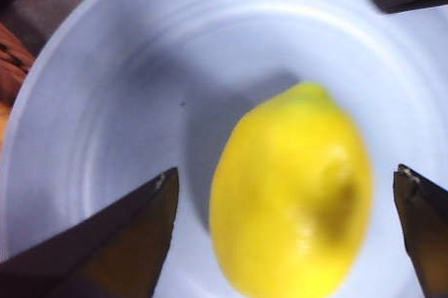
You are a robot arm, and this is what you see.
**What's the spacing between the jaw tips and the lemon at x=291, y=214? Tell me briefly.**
The lemon at x=291, y=214 is located 2.4 cm from the end effector's fingertips.

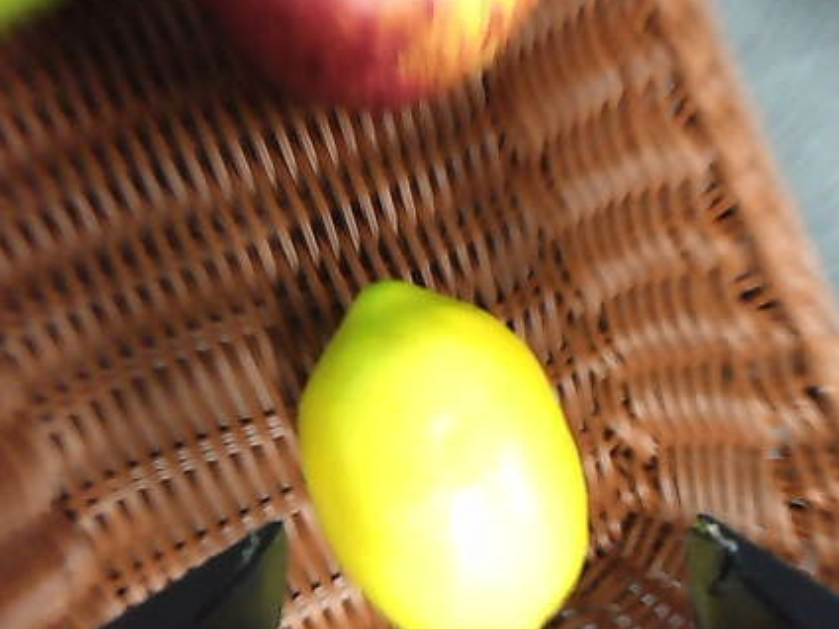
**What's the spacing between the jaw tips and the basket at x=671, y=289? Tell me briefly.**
The basket at x=671, y=289 is located 10.2 cm from the end effector's fingertips.

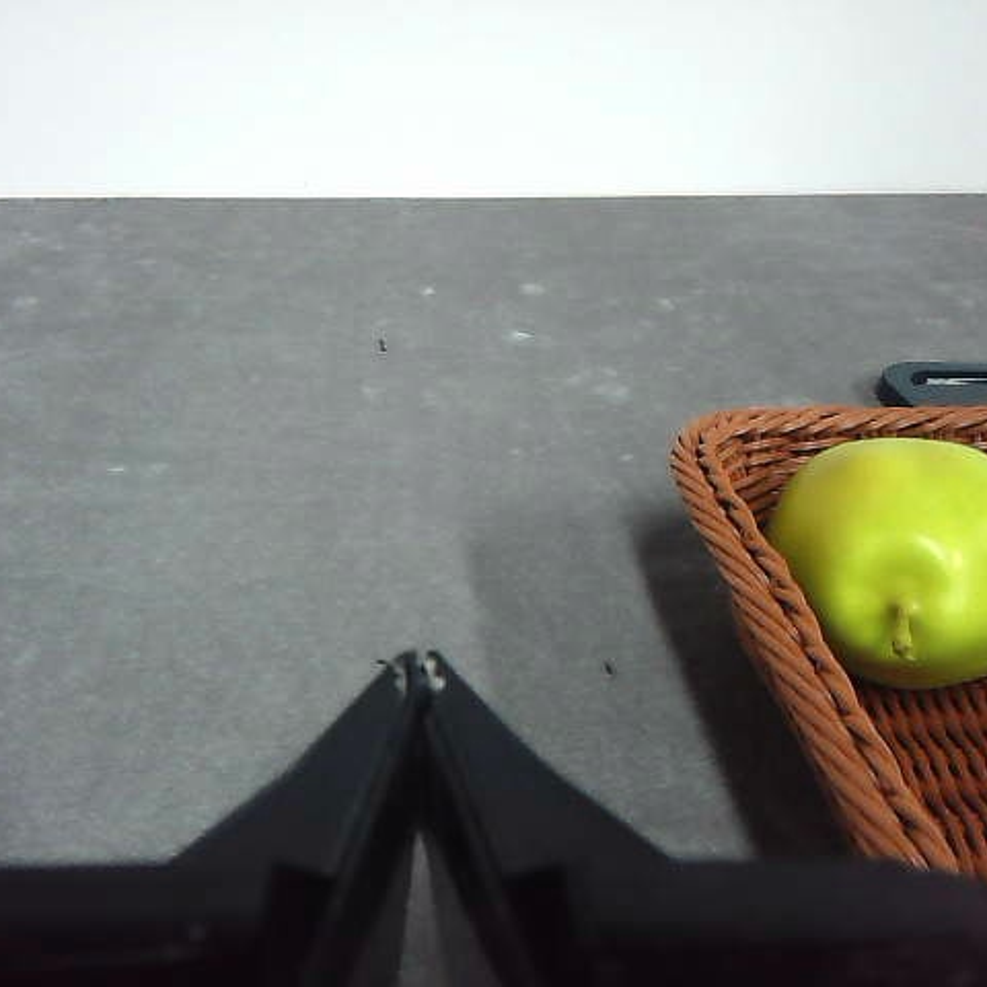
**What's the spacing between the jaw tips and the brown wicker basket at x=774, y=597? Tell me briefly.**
The brown wicker basket at x=774, y=597 is located 13.2 cm from the end effector's fingertips.

